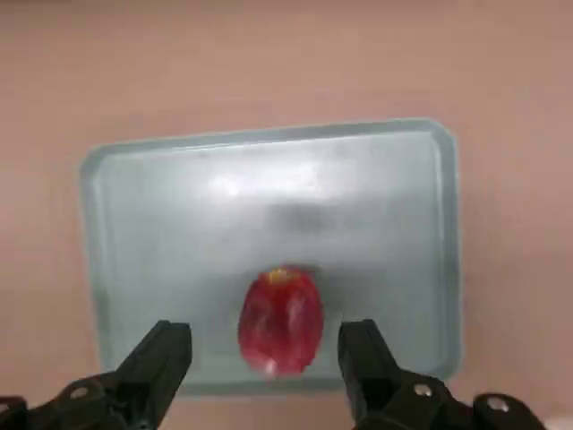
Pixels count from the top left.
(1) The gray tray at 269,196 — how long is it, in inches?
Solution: 14.3 in
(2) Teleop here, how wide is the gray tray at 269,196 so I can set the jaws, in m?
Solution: 0.255 m
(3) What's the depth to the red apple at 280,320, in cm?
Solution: 26.0 cm
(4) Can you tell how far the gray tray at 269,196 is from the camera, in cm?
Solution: 32.8 cm
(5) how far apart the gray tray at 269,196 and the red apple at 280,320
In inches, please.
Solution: 4.7 in
